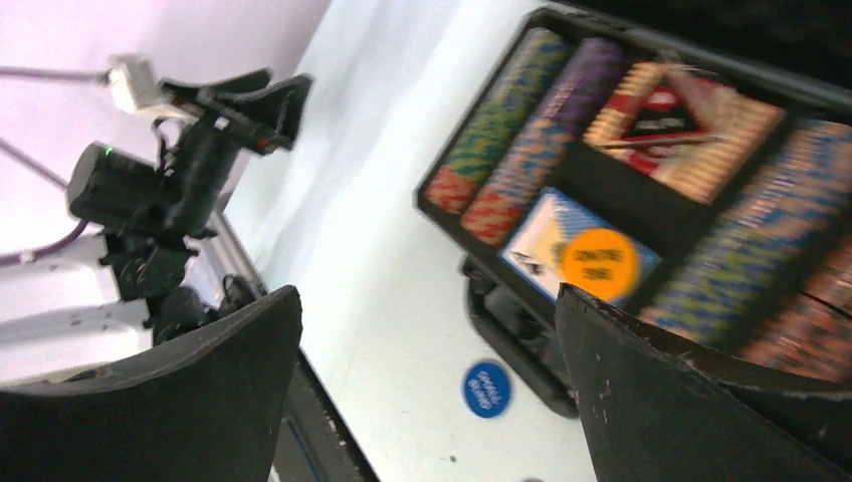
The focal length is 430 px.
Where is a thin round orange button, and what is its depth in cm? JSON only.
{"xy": [602, 256], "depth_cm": 28.5}
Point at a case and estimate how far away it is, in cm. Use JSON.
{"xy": [768, 42], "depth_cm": 25.5}
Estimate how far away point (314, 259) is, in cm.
58.2
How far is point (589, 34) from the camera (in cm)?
32.7
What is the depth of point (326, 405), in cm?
51.8
